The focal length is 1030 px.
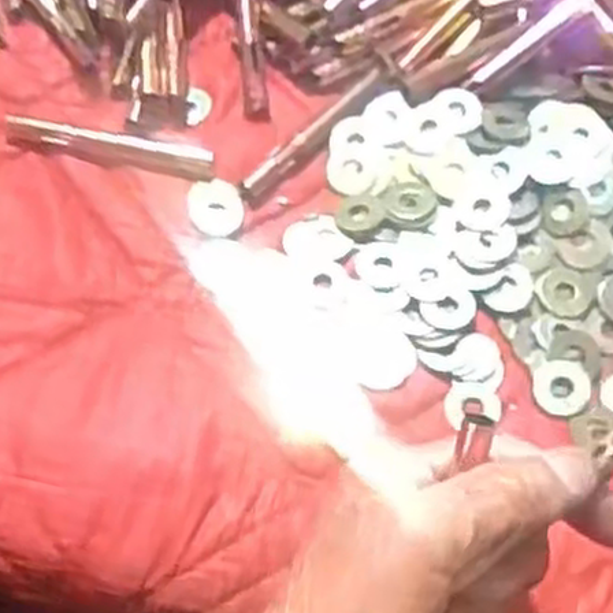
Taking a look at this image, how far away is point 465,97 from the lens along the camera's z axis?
1.479 ft

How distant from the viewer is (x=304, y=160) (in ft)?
1.458

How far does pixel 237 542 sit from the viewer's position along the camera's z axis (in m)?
0.370

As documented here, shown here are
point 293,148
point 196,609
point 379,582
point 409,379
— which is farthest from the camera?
point 293,148

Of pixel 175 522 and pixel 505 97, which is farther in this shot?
pixel 505 97

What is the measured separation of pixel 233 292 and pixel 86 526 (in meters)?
0.109

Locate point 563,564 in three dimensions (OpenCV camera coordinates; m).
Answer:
(0.094, 0.094, 0.369)

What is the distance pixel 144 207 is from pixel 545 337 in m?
0.172

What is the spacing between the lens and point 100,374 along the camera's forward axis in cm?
39.2

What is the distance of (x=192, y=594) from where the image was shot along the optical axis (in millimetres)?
363

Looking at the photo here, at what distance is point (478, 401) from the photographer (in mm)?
398

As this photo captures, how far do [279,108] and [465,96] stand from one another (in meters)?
0.080

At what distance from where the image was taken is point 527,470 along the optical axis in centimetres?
29.1

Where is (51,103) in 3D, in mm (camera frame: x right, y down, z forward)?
(-110, -87, 452)

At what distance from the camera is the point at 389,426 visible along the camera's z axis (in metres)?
0.390

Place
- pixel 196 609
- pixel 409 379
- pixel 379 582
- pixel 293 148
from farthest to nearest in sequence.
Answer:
pixel 293 148
pixel 409 379
pixel 196 609
pixel 379 582

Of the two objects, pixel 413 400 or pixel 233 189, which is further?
pixel 233 189

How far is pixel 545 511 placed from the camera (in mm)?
283

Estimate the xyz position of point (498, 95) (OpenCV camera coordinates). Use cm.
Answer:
(8.4, -9.1, 46.0)

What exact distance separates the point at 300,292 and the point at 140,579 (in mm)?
130

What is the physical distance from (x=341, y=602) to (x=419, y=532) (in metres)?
0.028

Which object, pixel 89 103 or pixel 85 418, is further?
pixel 89 103

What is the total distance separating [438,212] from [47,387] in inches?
6.82
